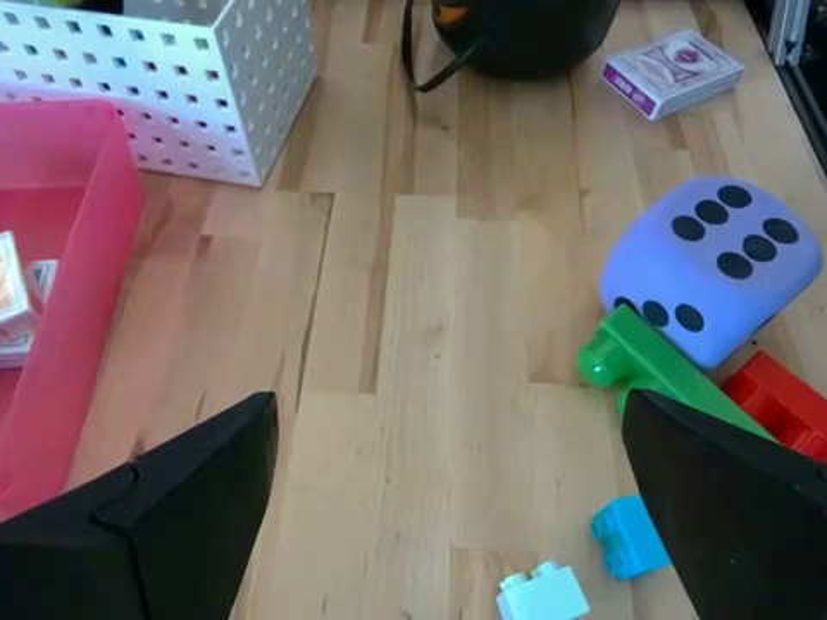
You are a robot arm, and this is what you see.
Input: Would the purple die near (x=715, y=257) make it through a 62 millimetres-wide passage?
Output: No
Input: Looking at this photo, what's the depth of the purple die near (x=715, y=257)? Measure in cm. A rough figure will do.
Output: 27 centimetres
